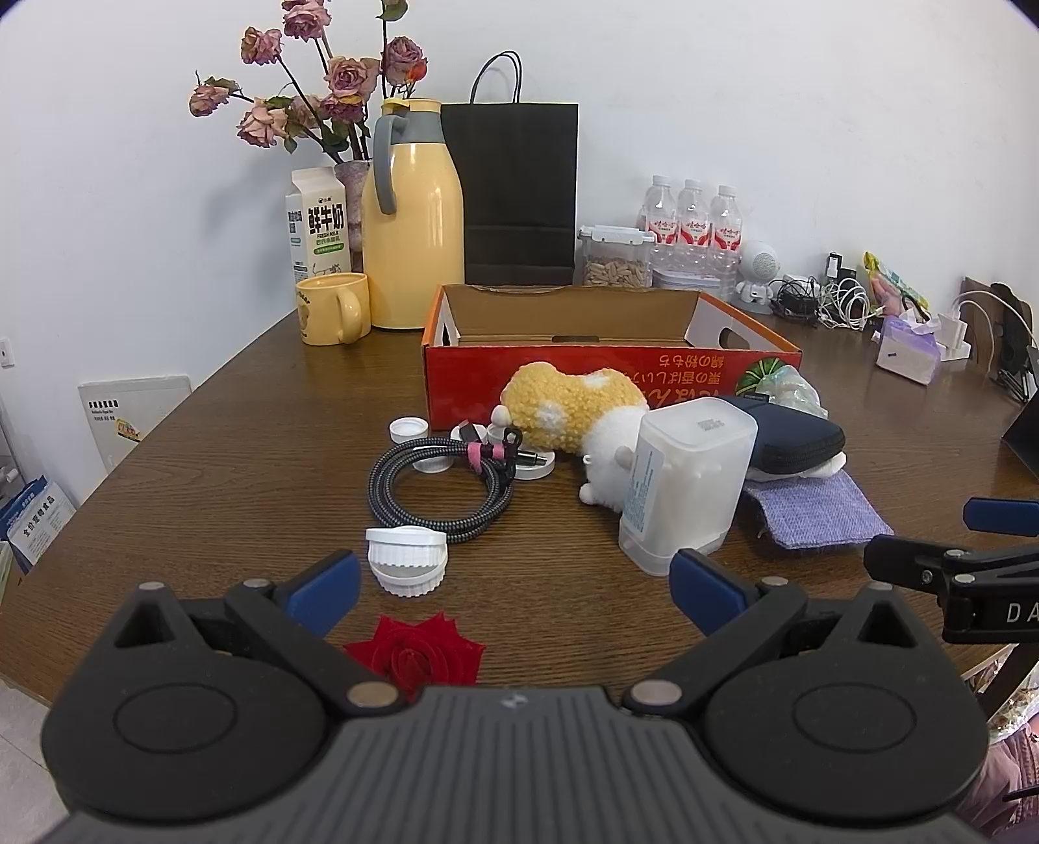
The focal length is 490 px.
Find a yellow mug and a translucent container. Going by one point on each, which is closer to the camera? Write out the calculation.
Yellow mug: pixel (333, 306), depth ≈ 54.5 cm
Translucent container: pixel (694, 449), depth ≈ 21.4 cm
Depths: 21.4 < 54.5
Closer: translucent container
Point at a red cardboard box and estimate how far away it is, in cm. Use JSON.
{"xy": [597, 332], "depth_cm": 59.0}
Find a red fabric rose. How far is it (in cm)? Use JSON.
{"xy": [413, 657], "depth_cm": 18.0}
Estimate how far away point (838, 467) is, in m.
0.272
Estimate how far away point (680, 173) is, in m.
0.750
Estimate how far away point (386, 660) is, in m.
0.179
